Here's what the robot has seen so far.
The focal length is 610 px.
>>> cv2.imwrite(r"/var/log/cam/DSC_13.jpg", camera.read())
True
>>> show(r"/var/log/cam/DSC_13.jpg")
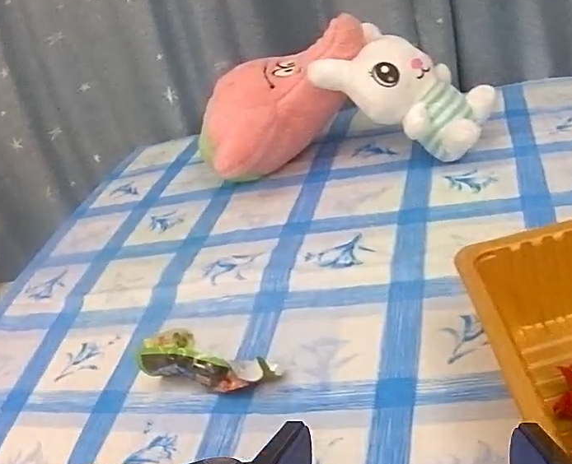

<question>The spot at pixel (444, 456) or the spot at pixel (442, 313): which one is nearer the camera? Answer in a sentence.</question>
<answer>Between the spot at pixel (444, 456) and the spot at pixel (442, 313), the one closer to the camera is the spot at pixel (444, 456).</answer>
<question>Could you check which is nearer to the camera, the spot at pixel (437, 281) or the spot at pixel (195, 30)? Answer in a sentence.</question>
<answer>In the comparison between the spot at pixel (437, 281) and the spot at pixel (195, 30), the closer to the camera is the spot at pixel (437, 281).</answer>
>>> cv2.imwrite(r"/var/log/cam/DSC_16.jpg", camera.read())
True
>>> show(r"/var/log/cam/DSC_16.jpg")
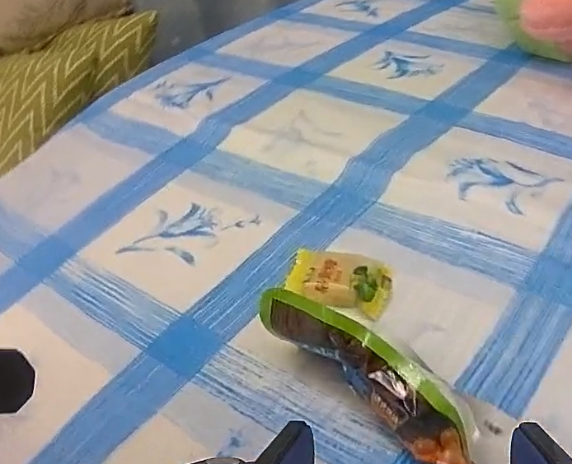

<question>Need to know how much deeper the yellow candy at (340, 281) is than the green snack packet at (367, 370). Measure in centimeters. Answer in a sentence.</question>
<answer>Measured from the camera, the yellow candy at (340, 281) sits behind the green snack packet at (367, 370) by 5.8 cm.</answer>
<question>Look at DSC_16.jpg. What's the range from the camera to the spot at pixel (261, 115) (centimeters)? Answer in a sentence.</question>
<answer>The spot at pixel (261, 115) lies at roughly 40.2 cm from the camera.</answer>
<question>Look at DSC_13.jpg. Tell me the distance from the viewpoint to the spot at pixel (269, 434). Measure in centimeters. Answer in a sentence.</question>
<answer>The spot at pixel (269, 434) is at a depth of 40.9 cm.</answer>
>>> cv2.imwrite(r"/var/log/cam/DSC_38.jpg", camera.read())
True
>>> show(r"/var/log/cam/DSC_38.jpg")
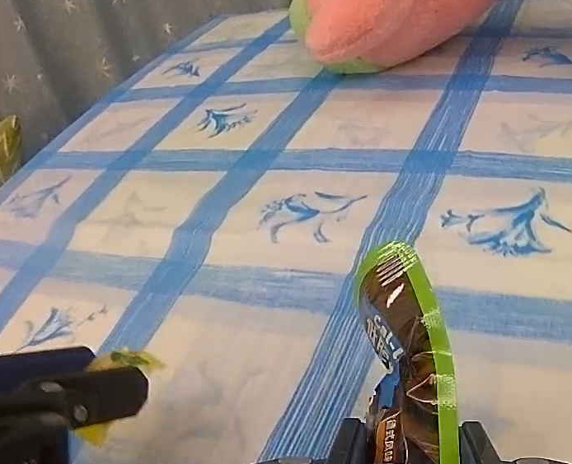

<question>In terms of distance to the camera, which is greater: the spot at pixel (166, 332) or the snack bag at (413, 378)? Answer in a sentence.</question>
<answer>In this photo, of the spot at pixel (166, 332) and the snack bag at (413, 378), the more distant one is the spot at pixel (166, 332).</answer>
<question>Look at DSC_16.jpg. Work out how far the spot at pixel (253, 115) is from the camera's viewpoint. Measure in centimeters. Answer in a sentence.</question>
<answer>By my estimate, the spot at pixel (253, 115) is 40.5 cm from the camera.</answer>
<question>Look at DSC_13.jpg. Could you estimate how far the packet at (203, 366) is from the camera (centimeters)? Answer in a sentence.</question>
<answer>Measured from the camera, the packet at (203, 366) is 44.9 cm away.</answer>
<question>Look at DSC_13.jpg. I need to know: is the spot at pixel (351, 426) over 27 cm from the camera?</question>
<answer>Yes</answer>
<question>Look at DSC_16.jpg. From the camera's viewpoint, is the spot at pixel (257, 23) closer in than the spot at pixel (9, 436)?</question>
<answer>No</answer>
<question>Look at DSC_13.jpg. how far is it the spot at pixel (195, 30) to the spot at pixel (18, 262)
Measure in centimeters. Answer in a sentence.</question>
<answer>The 3D distance between the spot at pixel (195, 30) and the spot at pixel (18, 262) comes to 71.1 cm.</answer>
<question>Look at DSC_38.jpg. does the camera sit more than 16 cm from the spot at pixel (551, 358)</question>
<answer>Yes</answer>
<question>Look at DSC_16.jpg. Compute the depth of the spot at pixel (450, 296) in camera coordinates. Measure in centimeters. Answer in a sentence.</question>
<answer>The photo places the spot at pixel (450, 296) at a depth of 25.1 cm.</answer>
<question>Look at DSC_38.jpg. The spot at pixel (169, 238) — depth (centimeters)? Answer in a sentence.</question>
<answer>Looking through the camera, the spot at pixel (169, 238) is about 36.7 cm away.</answer>
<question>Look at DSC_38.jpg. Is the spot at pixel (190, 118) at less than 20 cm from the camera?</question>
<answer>No</answer>
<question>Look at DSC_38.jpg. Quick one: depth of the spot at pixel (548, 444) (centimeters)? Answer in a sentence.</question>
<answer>From where the picture was taken, the spot at pixel (548, 444) is about 19.7 cm away.</answer>
